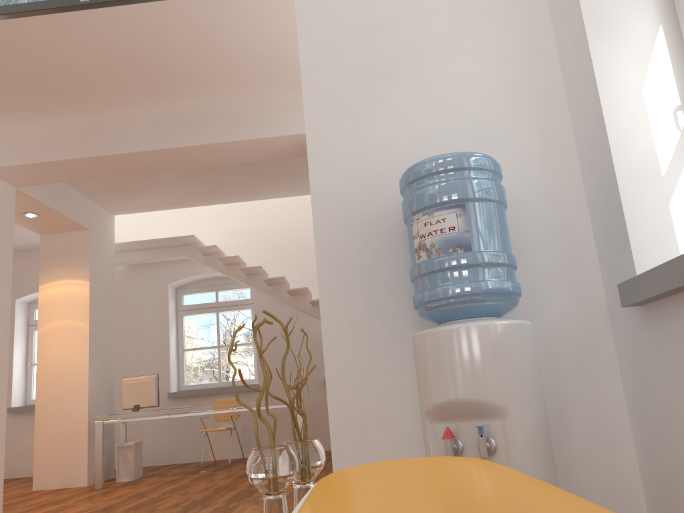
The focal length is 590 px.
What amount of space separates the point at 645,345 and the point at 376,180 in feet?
3.87

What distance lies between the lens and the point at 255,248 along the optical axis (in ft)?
29.9

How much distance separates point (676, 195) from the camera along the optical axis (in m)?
2.08

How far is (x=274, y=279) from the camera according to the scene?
311 inches

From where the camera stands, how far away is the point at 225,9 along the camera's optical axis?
4.11 metres

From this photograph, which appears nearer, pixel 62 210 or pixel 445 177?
pixel 445 177

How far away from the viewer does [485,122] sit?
251cm

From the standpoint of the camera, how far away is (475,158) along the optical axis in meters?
2.03

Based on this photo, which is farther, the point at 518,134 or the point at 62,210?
the point at 62,210

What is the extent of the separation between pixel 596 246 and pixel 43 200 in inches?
228

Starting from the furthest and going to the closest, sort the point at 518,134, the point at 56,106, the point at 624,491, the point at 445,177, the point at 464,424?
the point at 56,106 > the point at 518,134 > the point at 624,491 > the point at 445,177 > the point at 464,424

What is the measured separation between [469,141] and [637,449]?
1.35 m

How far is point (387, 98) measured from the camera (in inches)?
101

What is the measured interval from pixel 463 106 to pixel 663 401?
1.37m

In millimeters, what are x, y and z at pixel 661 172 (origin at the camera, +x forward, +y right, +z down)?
(2101, 1134, -297)

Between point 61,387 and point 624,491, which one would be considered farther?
point 61,387

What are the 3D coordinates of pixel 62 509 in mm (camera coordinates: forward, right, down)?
(4978, -2349, 2130)

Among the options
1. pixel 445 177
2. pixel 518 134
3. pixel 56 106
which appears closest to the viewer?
pixel 445 177

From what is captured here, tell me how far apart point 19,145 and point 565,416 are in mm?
5156

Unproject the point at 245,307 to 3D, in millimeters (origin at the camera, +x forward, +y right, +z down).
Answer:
(9258, -1509, 799)

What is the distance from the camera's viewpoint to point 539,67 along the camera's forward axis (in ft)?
8.38

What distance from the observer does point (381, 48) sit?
2.62 meters

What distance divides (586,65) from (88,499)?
550 centimetres
